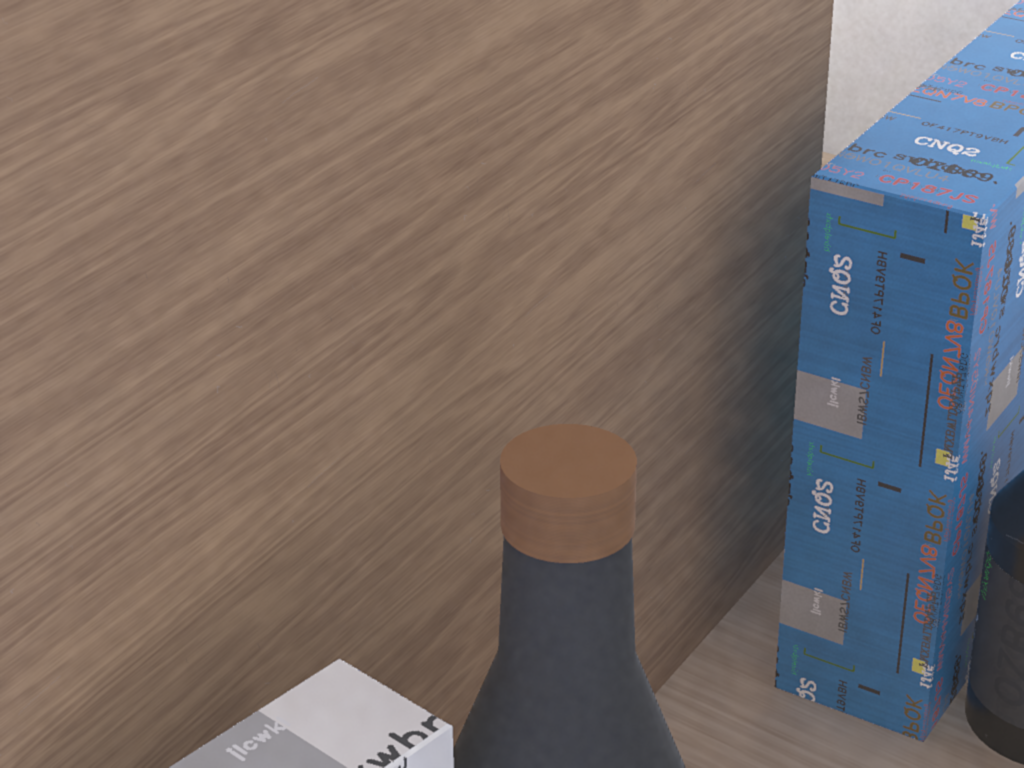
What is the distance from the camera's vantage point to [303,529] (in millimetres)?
530

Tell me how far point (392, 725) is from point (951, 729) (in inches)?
13.02

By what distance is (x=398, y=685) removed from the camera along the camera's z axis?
59.5 cm

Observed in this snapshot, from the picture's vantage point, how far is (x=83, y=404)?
443mm

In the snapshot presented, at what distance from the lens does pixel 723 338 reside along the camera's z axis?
28.68 inches

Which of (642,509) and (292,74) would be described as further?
(642,509)

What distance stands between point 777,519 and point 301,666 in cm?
31.8

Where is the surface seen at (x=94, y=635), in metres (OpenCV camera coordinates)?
(-0.091, 0.055, 0.468)

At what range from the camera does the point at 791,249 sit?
76.0 cm

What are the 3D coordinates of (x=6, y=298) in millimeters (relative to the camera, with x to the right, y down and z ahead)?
(-98, -17, 415)

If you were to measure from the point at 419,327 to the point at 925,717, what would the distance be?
277 mm

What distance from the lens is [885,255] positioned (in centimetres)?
66.1

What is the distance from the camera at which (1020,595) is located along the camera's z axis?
700 mm

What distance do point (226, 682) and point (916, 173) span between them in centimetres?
27.8

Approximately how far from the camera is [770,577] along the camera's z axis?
823 millimetres

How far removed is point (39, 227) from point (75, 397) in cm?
4.1

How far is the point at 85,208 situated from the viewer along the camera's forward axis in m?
0.43

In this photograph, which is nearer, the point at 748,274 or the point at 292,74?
the point at 292,74

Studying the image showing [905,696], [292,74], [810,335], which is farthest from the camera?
[905,696]

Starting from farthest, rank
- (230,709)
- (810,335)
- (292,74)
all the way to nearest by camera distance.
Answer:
(810,335) → (230,709) → (292,74)

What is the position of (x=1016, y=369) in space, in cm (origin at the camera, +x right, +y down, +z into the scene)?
(16.7, -0.5, 71.1)

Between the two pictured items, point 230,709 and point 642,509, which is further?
point 642,509

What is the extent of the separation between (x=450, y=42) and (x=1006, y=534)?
0.28 m
